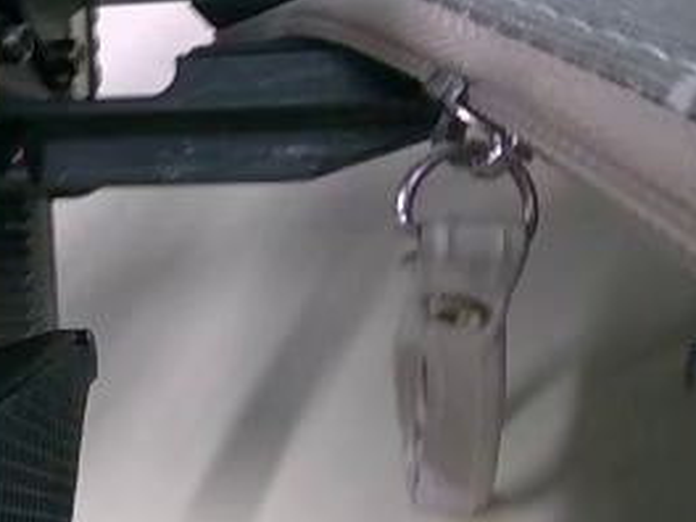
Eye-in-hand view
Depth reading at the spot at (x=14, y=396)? 78 mm.
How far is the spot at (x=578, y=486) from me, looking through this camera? 122 mm.
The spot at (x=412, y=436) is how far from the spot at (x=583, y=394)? 22 mm.
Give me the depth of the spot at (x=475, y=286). 110 mm.
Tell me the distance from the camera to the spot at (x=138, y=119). 108 mm.
